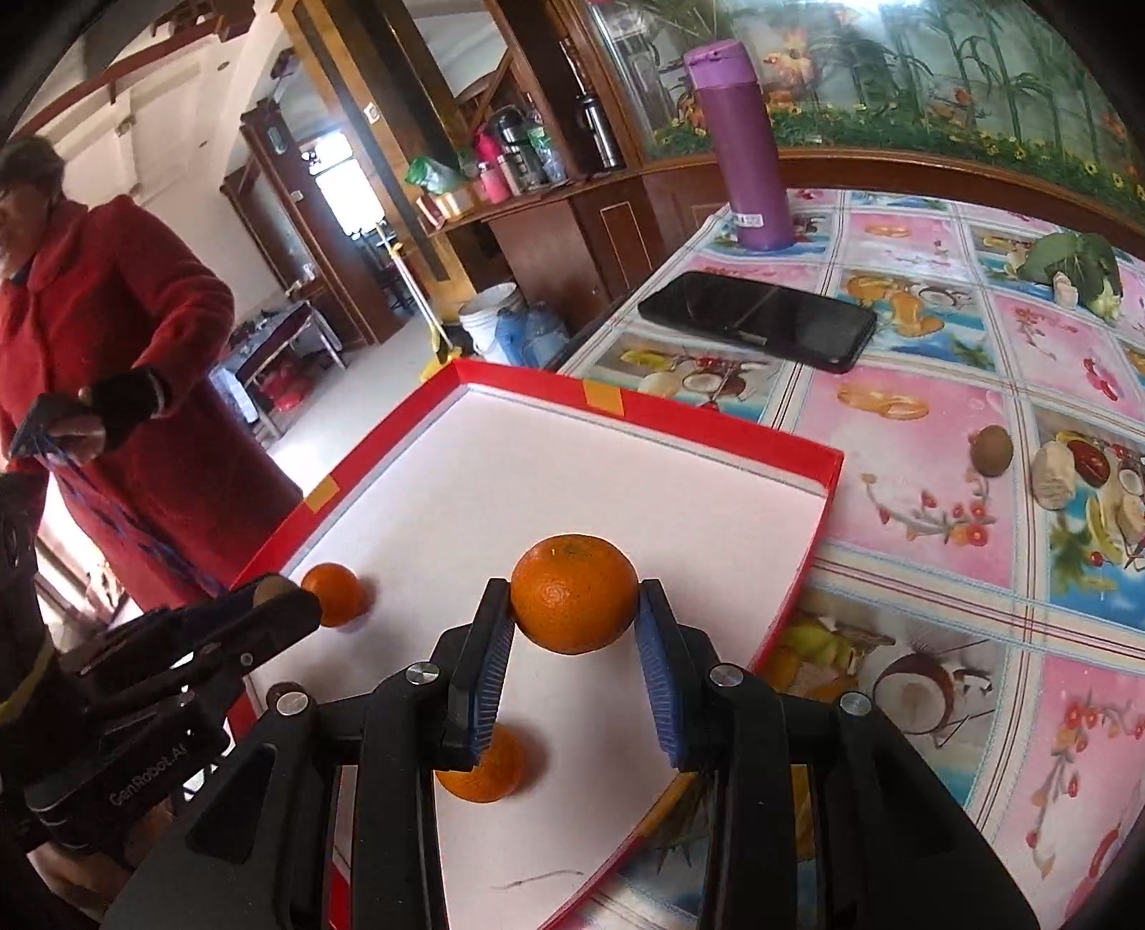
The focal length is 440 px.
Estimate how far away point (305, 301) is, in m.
2.966
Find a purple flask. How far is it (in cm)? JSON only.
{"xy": [745, 147], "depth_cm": 29.7}
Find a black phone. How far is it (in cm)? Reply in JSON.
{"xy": [759, 319], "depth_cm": 26.1}
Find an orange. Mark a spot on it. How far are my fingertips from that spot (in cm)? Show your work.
Where the fingertips would meet: at (572, 599), depth ≈ 12.9 cm
Orange: at (575, 592), depth ≈ 10.9 cm
Forward = object depth - fingertip depth = 10.9 - 12.9 = -2.0 cm
Right of the fingertips ≈ 0.0 cm
Down from the fingertips ≈ -0.8 cm
Distance = √(forward² + right² + down²) = √((-2.0)² + 0.0² + (-0.8)²) = 2.2 cm
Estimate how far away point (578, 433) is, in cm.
24.5
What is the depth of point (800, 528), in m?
0.164
